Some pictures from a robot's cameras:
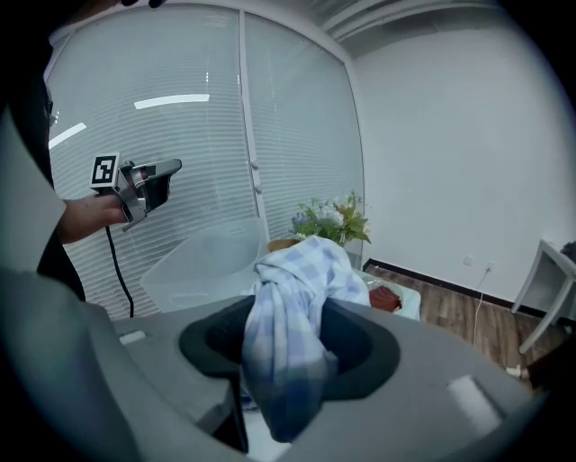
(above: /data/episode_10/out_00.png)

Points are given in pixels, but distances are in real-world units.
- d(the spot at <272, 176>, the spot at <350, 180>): 79.1 cm
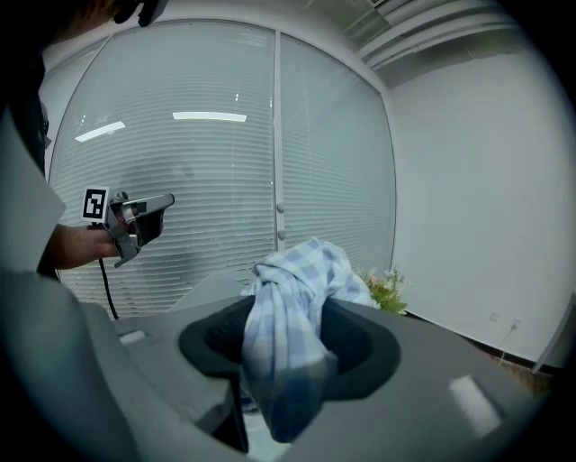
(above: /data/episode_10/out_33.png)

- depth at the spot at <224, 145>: 42.6 cm
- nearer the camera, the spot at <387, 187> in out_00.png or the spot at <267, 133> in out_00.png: the spot at <267, 133> in out_00.png
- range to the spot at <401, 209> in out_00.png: 112.2 cm
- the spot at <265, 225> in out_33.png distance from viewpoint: 53.3 cm
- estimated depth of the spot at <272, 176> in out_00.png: 64.6 cm
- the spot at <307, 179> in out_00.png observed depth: 79.0 cm
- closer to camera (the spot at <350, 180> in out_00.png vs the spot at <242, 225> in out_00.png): the spot at <242, 225> in out_00.png
